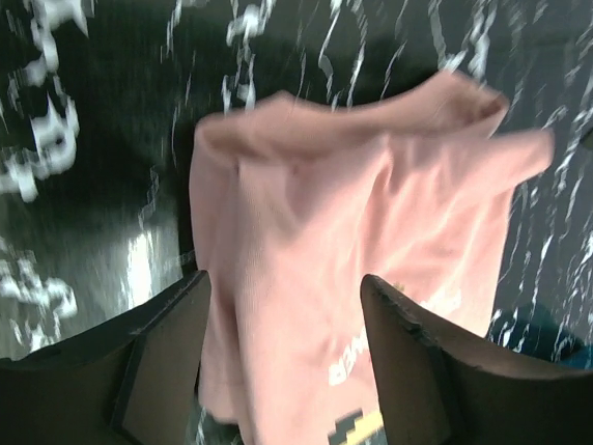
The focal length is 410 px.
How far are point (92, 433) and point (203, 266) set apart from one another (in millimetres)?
139

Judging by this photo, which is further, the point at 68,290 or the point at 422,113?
the point at 422,113

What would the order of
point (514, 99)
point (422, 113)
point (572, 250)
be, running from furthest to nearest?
point (572, 250), point (514, 99), point (422, 113)

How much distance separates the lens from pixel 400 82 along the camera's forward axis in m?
0.27

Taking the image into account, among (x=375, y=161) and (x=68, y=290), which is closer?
(x=68, y=290)

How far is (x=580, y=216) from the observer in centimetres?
48.2

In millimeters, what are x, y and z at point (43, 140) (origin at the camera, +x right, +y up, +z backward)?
(-105, 34, -165)

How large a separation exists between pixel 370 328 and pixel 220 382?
119mm

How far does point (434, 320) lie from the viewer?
0.335ft

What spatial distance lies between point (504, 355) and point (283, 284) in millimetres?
120

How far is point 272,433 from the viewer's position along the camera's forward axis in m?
0.22

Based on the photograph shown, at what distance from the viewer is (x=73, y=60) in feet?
0.54

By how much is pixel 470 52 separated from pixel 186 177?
232 millimetres

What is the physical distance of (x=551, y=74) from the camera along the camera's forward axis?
1.214 ft

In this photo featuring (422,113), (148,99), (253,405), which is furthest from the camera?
(422,113)

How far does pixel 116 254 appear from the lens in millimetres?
192

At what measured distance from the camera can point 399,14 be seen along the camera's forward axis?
0.837ft

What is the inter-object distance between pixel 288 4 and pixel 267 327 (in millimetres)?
165

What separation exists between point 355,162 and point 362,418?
17.2cm

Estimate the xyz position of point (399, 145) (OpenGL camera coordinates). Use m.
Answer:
(0.058, 0.043, -0.231)

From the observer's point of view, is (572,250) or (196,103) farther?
(572,250)

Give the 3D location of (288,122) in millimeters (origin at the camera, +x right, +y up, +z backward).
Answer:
(-4, 54, -221)

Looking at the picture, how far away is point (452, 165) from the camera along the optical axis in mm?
240
